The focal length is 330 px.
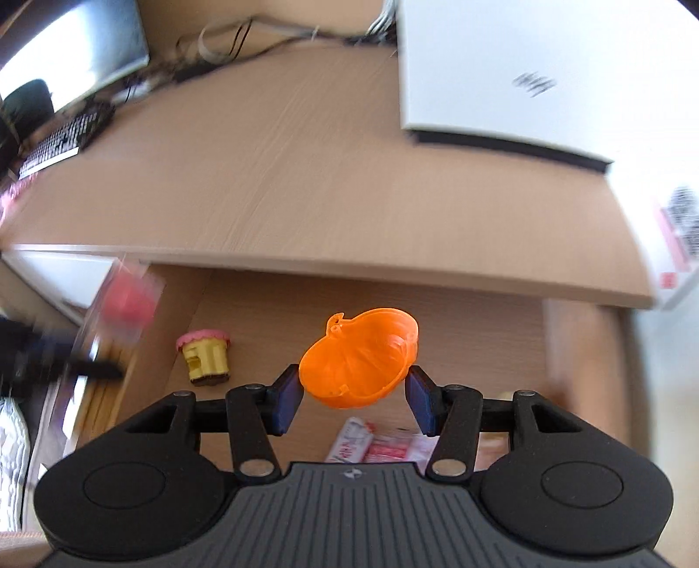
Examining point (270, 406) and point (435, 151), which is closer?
point (270, 406)

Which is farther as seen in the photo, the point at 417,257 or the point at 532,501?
the point at 417,257

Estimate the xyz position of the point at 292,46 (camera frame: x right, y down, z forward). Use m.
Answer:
(-0.134, -0.557, 0.536)

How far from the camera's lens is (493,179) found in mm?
254

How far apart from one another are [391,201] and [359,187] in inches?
1.29

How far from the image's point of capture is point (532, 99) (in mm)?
208

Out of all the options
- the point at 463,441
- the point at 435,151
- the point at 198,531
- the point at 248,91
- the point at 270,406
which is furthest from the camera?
the point at 248,91

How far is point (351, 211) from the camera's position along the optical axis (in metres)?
0.247

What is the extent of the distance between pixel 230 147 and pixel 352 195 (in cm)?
18.6

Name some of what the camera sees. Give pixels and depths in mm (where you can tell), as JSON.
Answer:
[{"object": "orange pumpkin-shaped shell", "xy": [360, 356], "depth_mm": 130}, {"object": "red-and-white wrapper", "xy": [375, 445]}, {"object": "pink-and-yellow cupcake toy", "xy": [205, 356], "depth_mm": 303}, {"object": "counter", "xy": [328, 174], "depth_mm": 275}, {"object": "open drawer", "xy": [261, 315], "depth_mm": 346}]

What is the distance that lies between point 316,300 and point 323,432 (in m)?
0.140

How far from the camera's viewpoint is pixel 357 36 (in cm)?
49.3

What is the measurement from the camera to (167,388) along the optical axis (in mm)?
314

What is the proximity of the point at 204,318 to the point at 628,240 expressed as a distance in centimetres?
44.4

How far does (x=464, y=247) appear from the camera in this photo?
0.219 m

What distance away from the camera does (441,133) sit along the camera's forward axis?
0.867 ft

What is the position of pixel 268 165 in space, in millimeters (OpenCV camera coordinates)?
(-85, -136, 296)

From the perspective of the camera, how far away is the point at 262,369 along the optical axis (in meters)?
0.314
